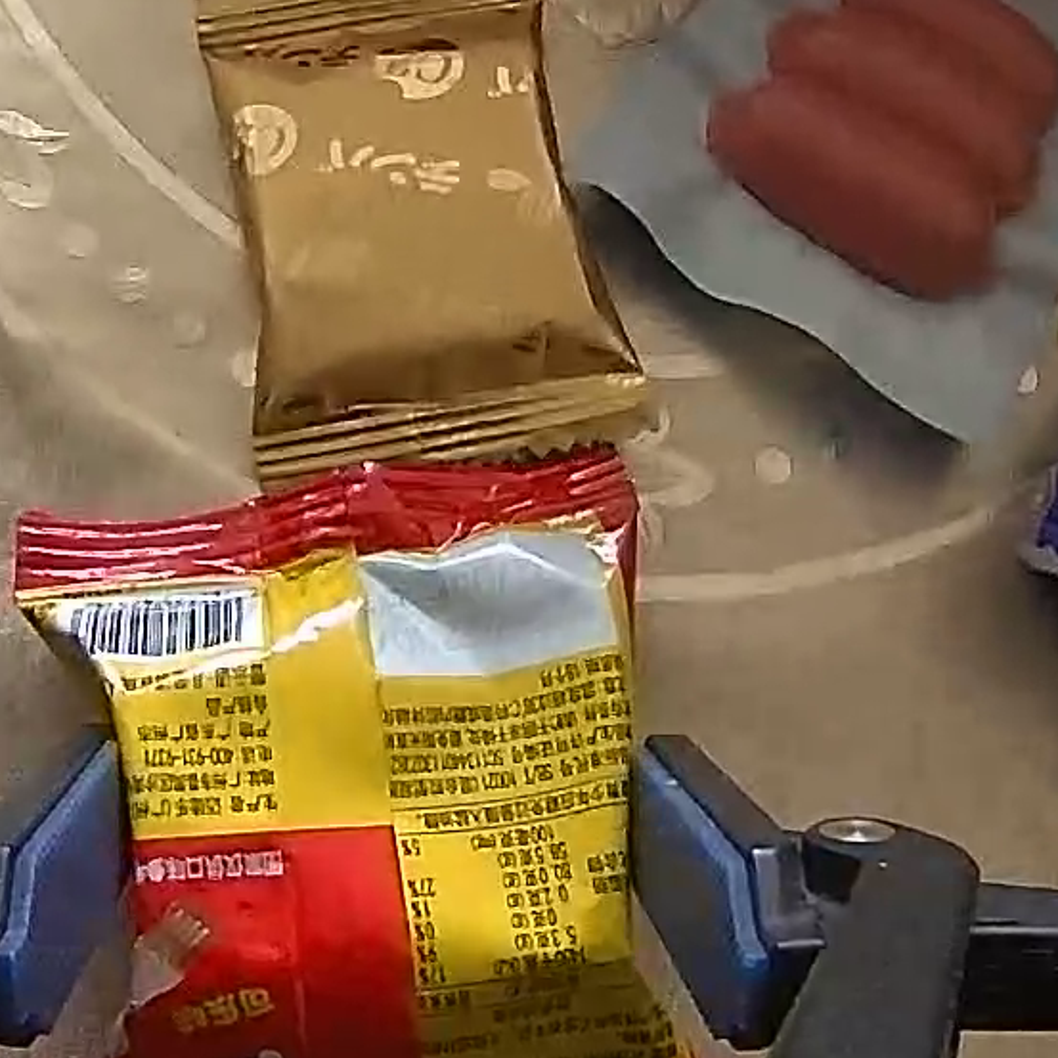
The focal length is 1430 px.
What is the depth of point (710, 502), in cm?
17.9
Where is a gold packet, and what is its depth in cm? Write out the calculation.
Pixel: (439, 312)
Opposite edges: (244, 238), (567, 196)
Size in pixels = √((567 − 244)² + (238 − 196)²) = 326 px
Physical size ≈ 4.2 cm
Depth = focal length × physical size ÷ size in pixels = 1430 × 4.2 ÷ 326 = 18.4 cm
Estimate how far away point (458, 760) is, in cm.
12.8
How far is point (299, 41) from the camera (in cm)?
19.3
